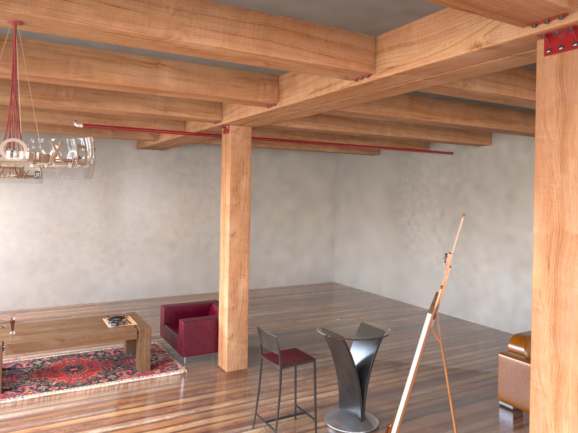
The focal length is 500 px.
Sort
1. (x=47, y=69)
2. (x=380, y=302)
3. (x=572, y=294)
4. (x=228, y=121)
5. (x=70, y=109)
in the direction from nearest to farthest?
(x=572, y=294) < (x=47, y=69) < (x=70, y=109) < (x=228, y=121) < (x=380, y=302)

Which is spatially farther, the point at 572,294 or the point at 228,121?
the point at 228,121

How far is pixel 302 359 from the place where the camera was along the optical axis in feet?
15.1

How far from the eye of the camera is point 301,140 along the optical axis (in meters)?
7.71

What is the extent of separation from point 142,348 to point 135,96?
3043mm

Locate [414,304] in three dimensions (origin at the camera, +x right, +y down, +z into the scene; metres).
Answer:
(2.55, 2.26, 10.15)

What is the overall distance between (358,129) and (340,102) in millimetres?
2698

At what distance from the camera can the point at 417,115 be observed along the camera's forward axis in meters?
5.76

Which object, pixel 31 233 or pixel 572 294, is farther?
pixel 31 233

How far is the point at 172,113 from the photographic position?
584cm

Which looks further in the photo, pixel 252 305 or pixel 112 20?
pixel 252 305

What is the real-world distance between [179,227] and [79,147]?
8.33 meters

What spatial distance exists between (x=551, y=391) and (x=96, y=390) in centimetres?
478

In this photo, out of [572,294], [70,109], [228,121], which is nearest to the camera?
[572,294]

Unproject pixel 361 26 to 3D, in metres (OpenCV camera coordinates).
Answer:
(0.49, -1.13, 3.37)

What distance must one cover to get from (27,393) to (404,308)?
22.3 feet

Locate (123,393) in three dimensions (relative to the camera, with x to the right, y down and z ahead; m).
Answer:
(-1.83, 2.21, 5.53)

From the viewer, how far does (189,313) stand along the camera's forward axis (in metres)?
7.24

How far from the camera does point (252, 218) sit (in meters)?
11.5

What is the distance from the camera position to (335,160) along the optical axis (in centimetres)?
1265

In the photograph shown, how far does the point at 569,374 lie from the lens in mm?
2442

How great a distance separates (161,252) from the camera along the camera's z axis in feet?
34.5

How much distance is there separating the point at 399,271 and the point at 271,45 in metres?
8.19
